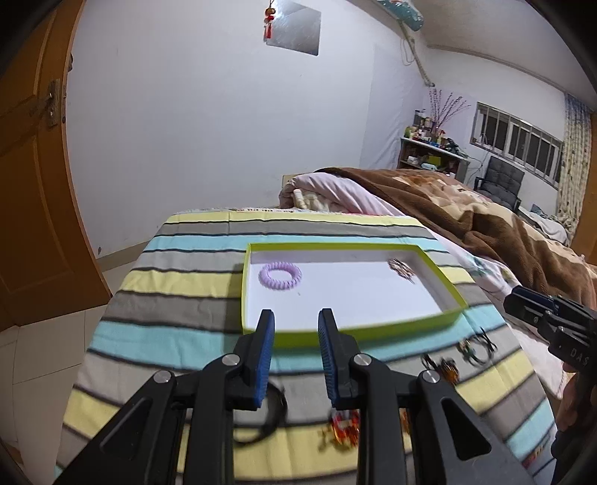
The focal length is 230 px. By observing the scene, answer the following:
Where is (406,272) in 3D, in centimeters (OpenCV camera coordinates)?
(17.9, 2.6, 33.7)

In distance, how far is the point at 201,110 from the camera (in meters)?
0.95

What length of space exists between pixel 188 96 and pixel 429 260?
1.24 m

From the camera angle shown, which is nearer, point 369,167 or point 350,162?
point 350,162

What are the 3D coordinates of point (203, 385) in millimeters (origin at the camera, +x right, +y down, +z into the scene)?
(-29, 42, 61)

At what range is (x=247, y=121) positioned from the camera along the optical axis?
113.1 cm

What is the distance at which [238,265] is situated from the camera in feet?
1.06

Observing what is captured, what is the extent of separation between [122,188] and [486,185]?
2997 millimetres

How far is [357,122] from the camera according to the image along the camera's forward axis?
1592 millimetres

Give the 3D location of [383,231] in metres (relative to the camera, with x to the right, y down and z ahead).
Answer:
(0.182, -0.051, 0.447)

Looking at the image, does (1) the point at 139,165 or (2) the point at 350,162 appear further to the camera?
(2) the point at 350,162

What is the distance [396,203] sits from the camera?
2.221ft

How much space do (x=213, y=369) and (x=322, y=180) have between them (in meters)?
0.73

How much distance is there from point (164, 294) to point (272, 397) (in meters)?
0.18

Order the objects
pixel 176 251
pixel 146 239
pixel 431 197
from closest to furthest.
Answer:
pixel 176 251 → pixel 431 197 → pixel 146 239

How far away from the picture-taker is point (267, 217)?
0.45m

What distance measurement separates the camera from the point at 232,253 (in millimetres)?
346

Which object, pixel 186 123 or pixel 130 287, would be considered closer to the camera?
pixel 130 287

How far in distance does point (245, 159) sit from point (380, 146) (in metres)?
1.37

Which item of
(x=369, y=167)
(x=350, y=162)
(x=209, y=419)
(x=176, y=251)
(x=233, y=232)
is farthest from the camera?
(x=369, y=167)

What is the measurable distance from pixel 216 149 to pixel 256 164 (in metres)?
0.28

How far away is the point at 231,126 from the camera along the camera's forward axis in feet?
3.59

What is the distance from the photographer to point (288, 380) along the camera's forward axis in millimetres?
190
